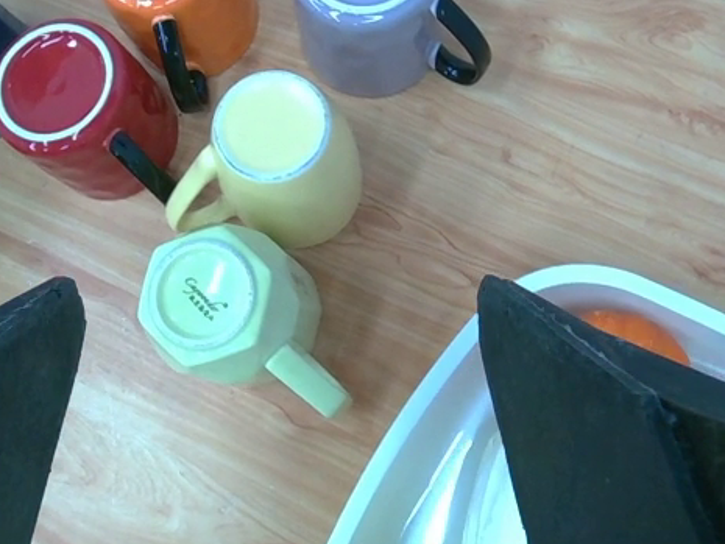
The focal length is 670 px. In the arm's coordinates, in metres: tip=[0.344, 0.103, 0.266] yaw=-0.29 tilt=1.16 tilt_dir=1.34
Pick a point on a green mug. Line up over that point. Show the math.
Green mug: at (231, 303)
Where the gripper would land: (331, 364)
Gap right in the image ≈ -0.035 m
Gap up in the image ≈ 0.020 m
Image right, in the arm's axes = (cos(yaw), sin(yaw)) = (cos(-0.29), sin(-0.29)) = (0.958, -0.286)
Image up, in the arm's axes = (-sin(yaw), cos(yaw)) = (0.286, 0.958)
Move = gap right · image right + gap up · image up = -0.035 · (0.958, -0.286) + 0.020 · (0.286, 0.958) = (-0.028, 0.029) m
Goal = tip + move = (0.344, 0.103) + (-0.028, 0.029) = (0.316, 0.132) m
Distance to move = √((-0.028)² + 0.029²) = 0.040 m
Lined up to begin with (within 0.02 m)? 0.040 ≥ 0.02, so no
